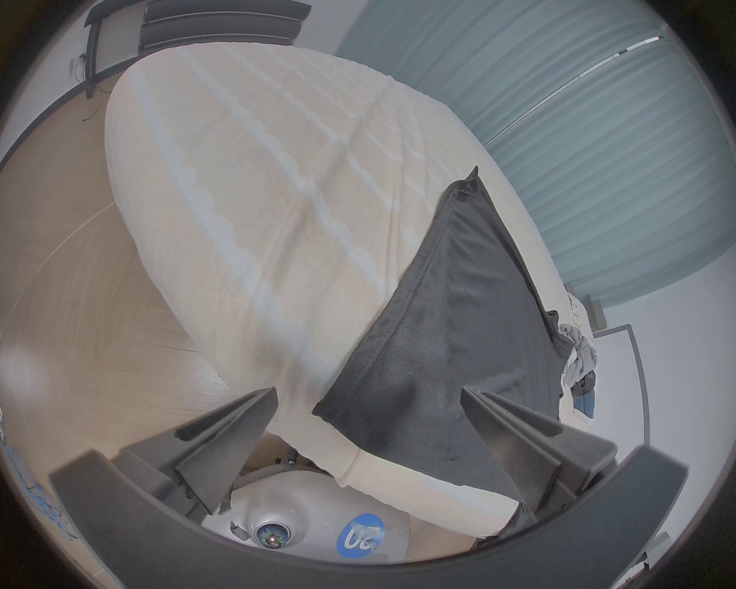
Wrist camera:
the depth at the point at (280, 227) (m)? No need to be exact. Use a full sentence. Measured from the camera, the point at (280, 227) is 0.12 m away.
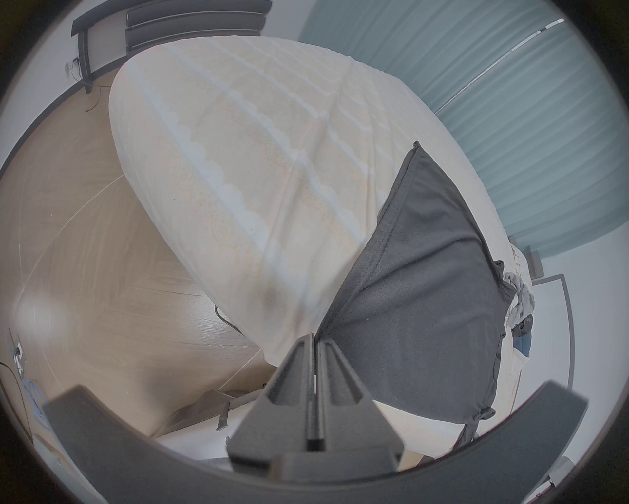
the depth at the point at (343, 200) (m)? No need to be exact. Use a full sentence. Measured from the camera, the point at (343, 200) is 0.16 m away.
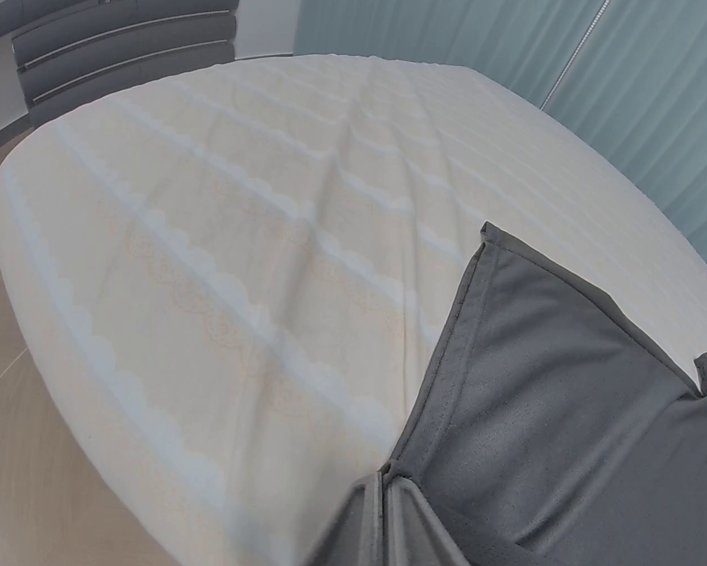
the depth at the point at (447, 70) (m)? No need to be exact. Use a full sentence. Measured from the camera, the point at (447, 70) is 0.81 m away.
